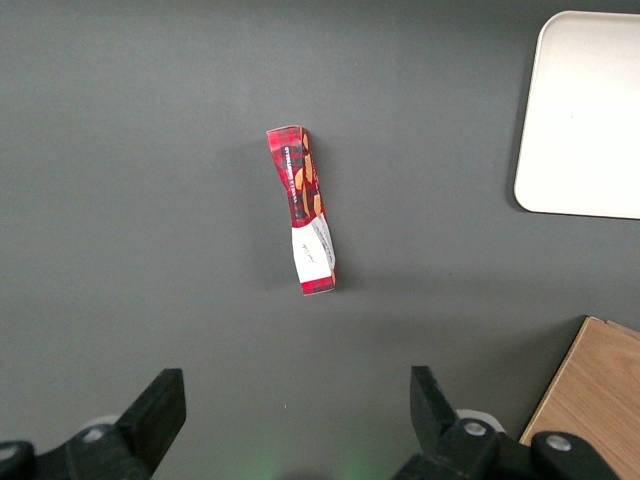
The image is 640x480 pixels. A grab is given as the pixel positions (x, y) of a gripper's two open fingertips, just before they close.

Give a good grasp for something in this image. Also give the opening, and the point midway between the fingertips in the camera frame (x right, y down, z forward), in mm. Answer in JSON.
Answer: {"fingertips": [[277, 252], [328, 211]], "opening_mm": 86, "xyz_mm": [-26, -17, 501]}

